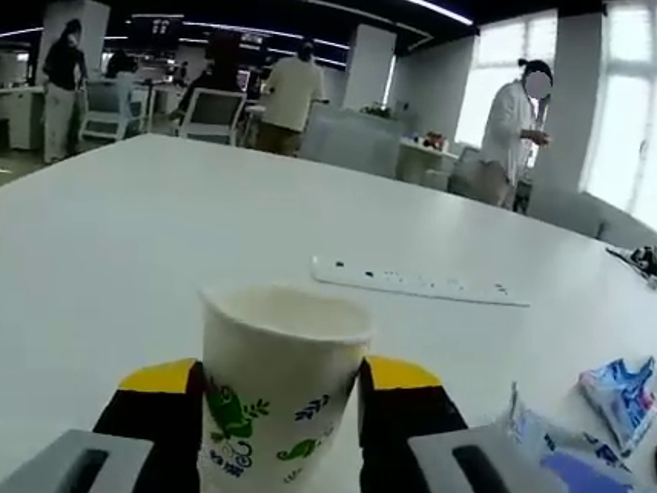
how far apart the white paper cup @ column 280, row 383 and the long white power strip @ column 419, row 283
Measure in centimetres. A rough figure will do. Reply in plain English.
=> approx 29 centimetres
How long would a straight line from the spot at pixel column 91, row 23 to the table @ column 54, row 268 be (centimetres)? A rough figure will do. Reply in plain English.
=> They're about 592 centimetres apart.
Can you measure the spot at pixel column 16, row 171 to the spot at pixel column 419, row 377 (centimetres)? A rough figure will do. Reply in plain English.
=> They're about 368 centimetres apart.
